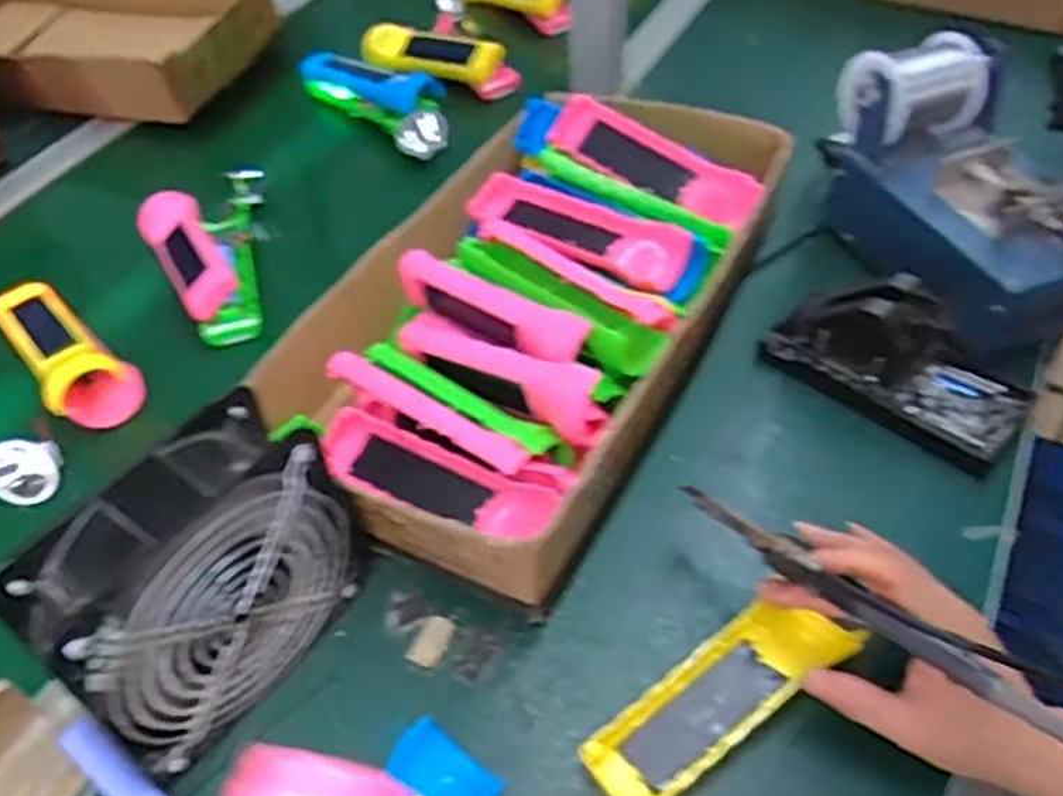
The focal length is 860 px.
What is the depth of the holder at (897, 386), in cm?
55.8
